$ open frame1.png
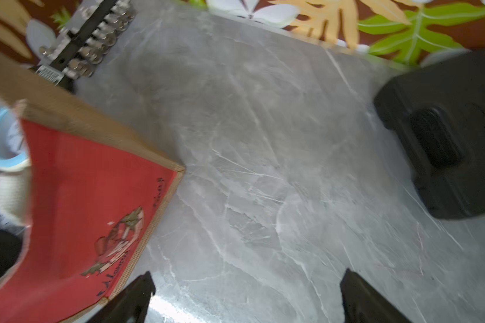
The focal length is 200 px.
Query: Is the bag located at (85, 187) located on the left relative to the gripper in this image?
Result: yes
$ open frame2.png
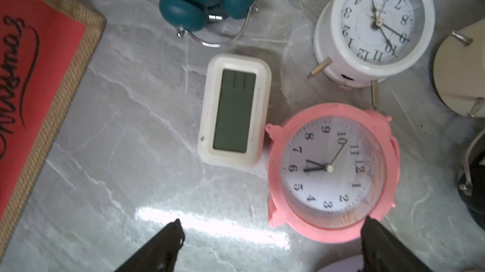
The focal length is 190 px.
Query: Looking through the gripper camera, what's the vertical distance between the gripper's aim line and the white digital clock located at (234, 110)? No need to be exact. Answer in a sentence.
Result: Go 26mm up.
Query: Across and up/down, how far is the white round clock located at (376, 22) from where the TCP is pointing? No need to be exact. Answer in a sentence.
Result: It needs 86mm right and 88mm up.
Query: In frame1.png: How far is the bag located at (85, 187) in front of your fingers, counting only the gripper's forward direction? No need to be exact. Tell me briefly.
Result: 100mm ahead.
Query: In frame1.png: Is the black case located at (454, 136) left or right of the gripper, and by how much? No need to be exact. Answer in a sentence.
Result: It's 322mm right.
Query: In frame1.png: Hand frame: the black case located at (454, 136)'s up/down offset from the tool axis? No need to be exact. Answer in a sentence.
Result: Jog 2mm up.
